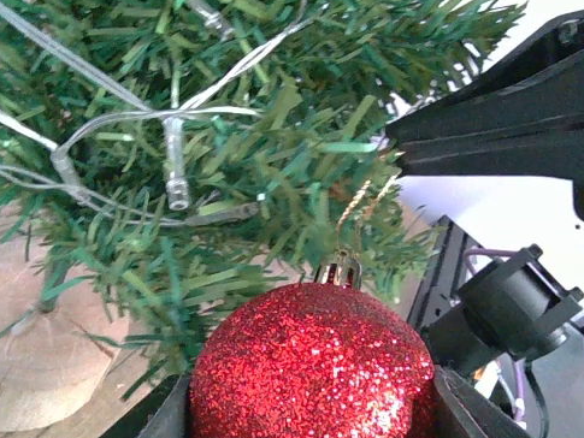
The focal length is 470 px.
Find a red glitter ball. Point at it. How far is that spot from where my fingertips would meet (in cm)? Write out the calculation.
Where the fingertips would meet: at (312, 401), depth ≈ 9.5 cm
Red glitter ball: at (311, 394), depth ≈ 7.2 cm
Forward = object depth - fingertip depth = 7.2 - 9.5 = -2.3 cm
Right of the fingertips ≈ 0.0 cm
Down from the fingertips ≈ -1.0 cm
Distance = √(forward² + right² + down²) = √((-2.3)² + 0.0² + (-1.0)²) = 2.5 cm
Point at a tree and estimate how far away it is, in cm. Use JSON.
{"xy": [161, 11], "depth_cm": 12.4}
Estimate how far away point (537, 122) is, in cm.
10.8
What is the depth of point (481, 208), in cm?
74.2
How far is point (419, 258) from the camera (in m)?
0.183
